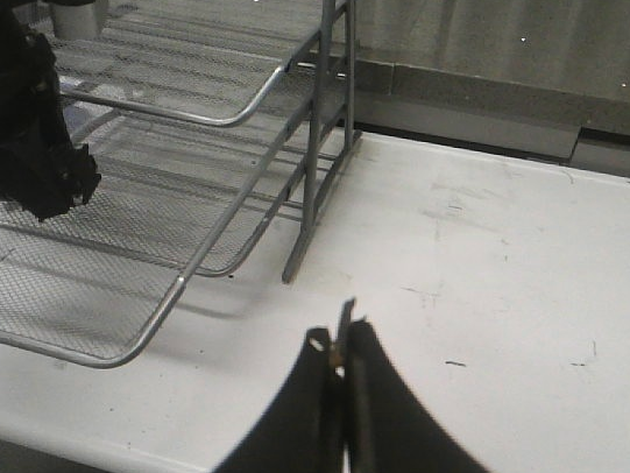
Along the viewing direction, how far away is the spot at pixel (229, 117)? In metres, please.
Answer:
0.392 m.
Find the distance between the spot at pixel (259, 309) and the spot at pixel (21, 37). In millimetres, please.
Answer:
260 mm.
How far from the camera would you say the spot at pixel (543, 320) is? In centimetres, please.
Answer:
48.1 cm.
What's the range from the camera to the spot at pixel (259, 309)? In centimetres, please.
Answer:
47.4 cm.
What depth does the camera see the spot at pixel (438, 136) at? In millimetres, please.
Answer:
710 mm.
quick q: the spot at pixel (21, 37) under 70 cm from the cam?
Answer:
Yes.
